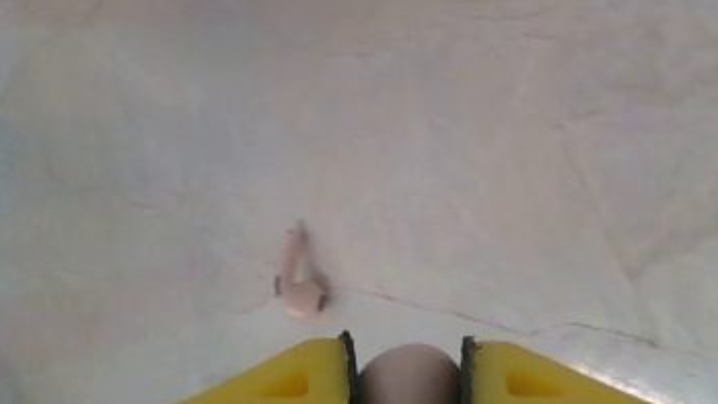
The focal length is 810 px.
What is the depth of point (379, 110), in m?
0.266
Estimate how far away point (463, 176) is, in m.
0.240
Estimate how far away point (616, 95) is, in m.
0.201
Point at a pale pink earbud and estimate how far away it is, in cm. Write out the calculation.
Location: (305, 295)
Edges: (284, 245), (311, 317)
Size in pixels = sqrt((311 - 284)^2 + (317 - 245)^2) = 77 px
Actual size ≈ 2.8 cm
Depth = focal length * actual size / size in pixels = 810 * 2.8 / 77 = 29.5 cm
